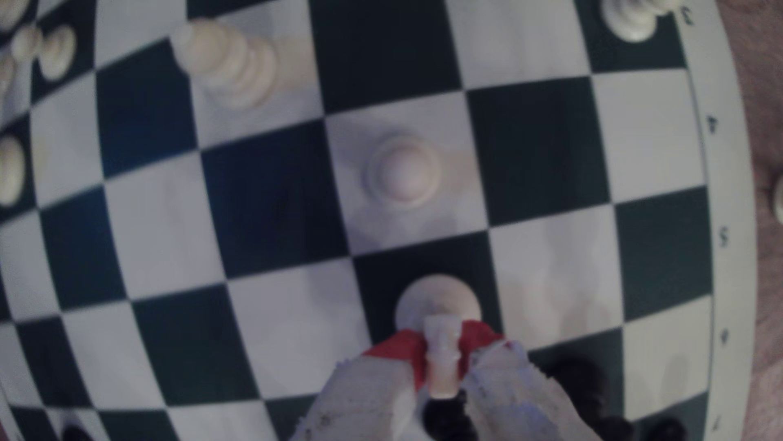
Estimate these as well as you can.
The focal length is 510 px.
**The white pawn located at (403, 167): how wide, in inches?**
0.7

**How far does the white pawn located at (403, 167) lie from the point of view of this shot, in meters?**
0.117

